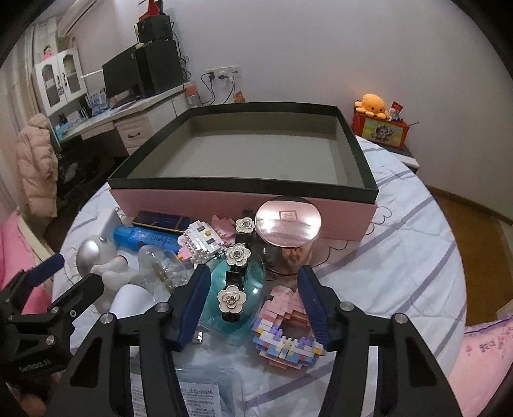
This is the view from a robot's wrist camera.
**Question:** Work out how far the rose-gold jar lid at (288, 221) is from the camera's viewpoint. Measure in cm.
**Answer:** 13.0 cm, roughly.

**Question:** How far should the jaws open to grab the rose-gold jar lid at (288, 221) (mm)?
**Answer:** 44 mm or so.

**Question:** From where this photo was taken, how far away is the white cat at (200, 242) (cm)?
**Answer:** Roughly 15.4 cm.

